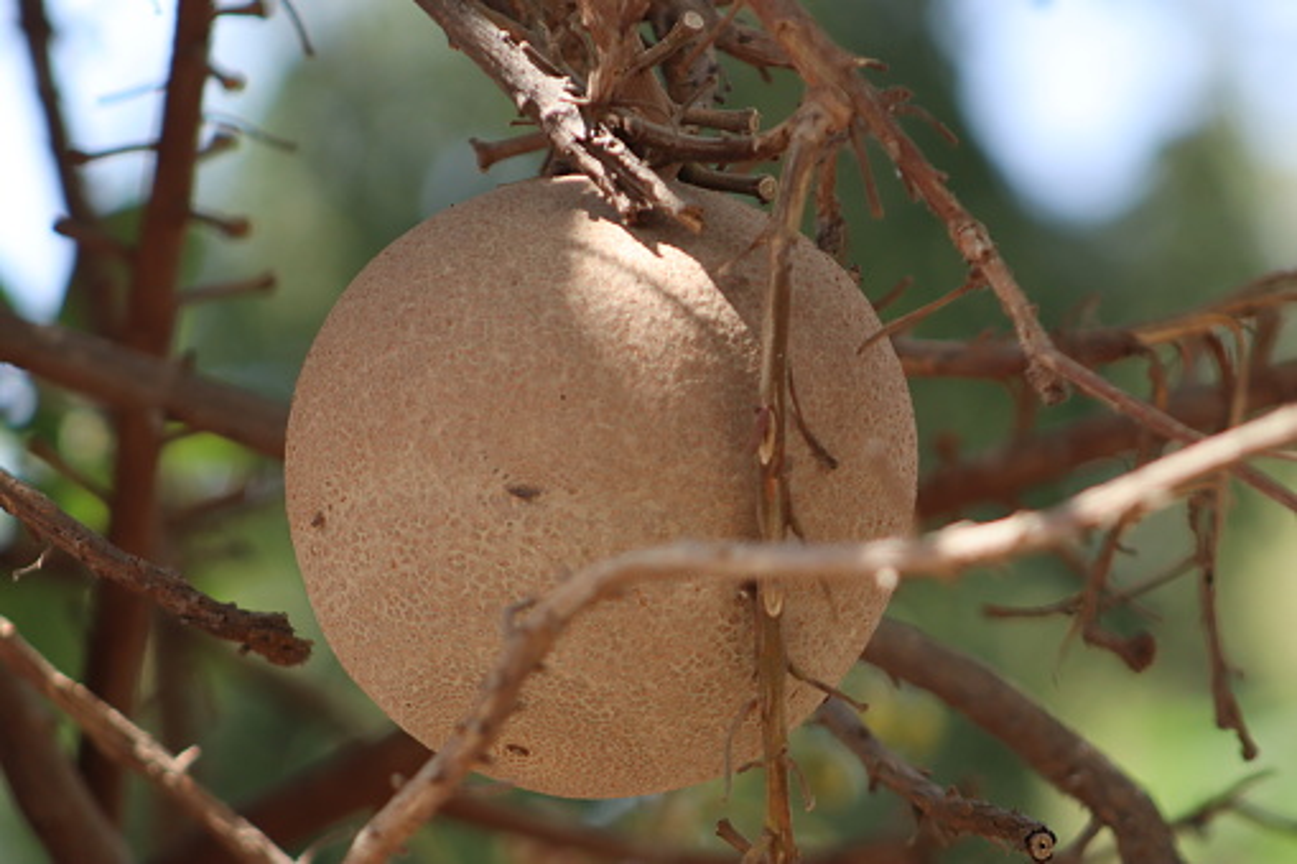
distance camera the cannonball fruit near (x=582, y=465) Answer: I'd estimate 69.4 cm.
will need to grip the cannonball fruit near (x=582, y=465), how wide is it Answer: Close to 17.0 cm.
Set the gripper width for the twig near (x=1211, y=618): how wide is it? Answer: Approximately 0.5 cm.
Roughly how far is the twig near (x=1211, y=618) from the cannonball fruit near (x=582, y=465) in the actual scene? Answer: Just about 27.3 cm.
